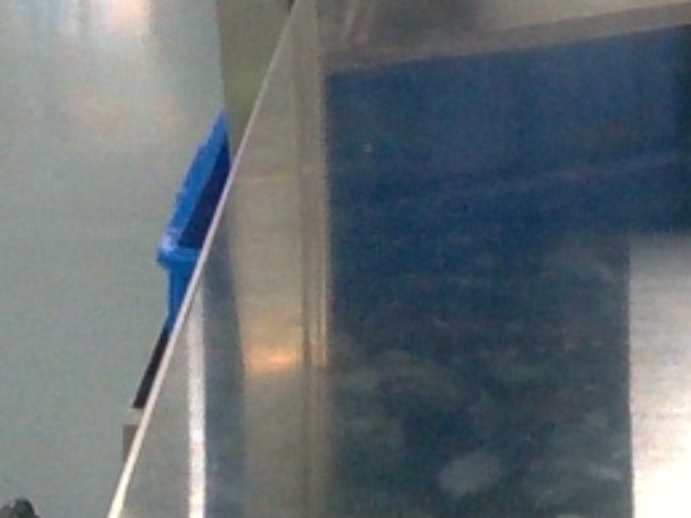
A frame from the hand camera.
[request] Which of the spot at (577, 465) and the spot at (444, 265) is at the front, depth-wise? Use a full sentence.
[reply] Comparing the spot at (577, 465) with the spot at (444, 265), the nearer to the camera is the spot at (577, 465).
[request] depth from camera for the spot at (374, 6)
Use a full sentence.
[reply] In this image, the depth of the spot at (374, 6) is roughly 58.4 cm.
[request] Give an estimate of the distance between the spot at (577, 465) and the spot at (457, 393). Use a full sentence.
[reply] The spot at (577, 465) and the spot at (457, 393) are 4.0 cm apart.
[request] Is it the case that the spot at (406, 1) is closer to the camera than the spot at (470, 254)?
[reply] no
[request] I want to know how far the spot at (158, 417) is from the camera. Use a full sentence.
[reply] From the lens, the spot at (158, 417) is about 26.5 cm away.
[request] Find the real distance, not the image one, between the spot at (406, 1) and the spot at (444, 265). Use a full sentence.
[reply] The actual distance between the spot at (406, 1) and the spot at (444, 265) is close to 29.5 cm.
